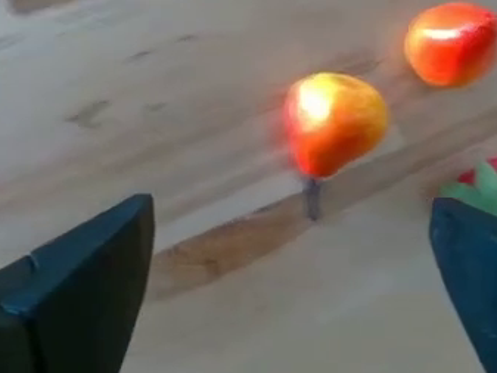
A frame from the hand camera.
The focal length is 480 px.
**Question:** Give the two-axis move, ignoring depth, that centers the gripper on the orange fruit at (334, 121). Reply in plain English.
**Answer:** Along its own axes, the gripper should go toward the orange fruit at (334, 121) by 16 mm right and 10 mm up.

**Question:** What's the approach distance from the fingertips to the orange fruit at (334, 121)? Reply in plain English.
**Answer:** Depth-wise, along the approach, the orange fruit at (334, 121) lies in front of the fingers by 42 mm.

